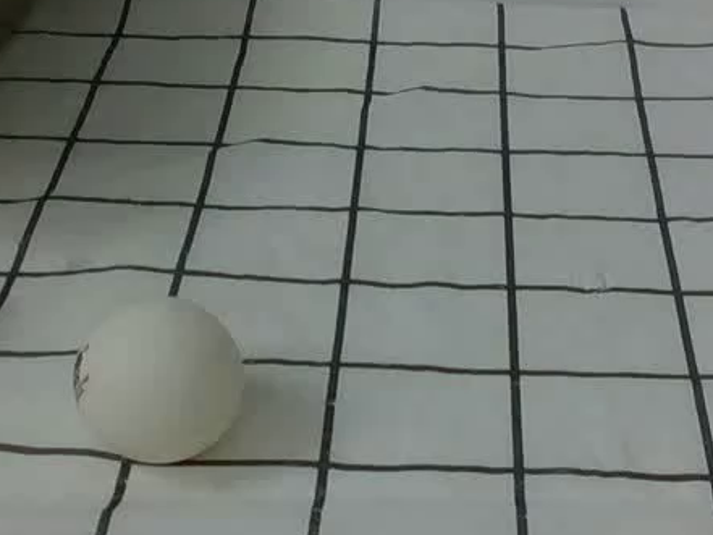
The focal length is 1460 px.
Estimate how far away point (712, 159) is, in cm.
48.5
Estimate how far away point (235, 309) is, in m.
0.412
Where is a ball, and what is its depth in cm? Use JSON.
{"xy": [160, 359], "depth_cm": 34.0}
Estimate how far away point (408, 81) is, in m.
0.528
